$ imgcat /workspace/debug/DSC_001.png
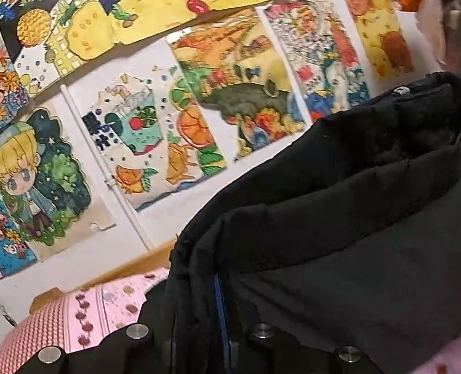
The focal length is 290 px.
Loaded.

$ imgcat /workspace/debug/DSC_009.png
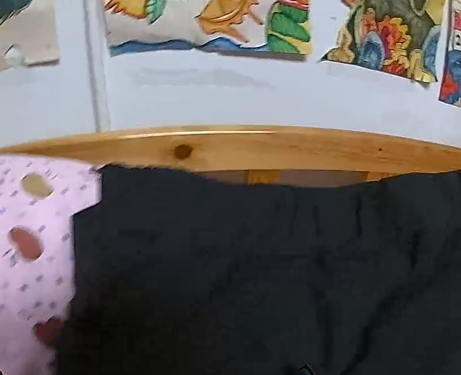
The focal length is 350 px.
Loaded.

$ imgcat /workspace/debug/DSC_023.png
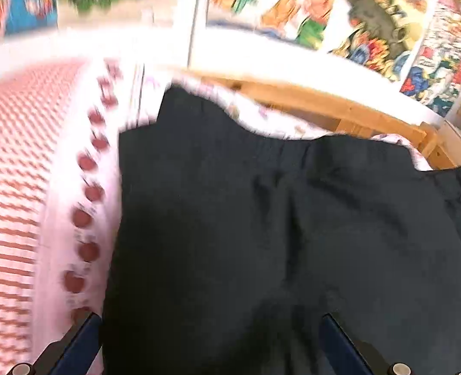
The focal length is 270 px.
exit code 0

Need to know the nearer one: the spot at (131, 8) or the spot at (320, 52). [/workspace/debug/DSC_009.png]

spot at (131, 8)

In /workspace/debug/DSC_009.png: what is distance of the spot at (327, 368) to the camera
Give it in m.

0.121

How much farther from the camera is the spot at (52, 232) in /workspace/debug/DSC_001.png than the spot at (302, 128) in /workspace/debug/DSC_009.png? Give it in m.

0.188

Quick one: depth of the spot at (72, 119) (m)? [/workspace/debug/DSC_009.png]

0.411

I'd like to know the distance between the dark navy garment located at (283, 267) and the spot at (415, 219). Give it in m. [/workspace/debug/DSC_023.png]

0.136

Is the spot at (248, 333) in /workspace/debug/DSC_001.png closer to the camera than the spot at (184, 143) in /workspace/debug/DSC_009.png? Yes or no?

Yes

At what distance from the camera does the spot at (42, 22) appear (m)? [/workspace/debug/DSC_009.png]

0.341

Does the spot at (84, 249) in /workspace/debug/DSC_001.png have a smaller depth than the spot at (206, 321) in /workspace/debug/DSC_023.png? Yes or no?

No

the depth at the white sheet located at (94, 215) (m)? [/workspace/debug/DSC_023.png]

0.188

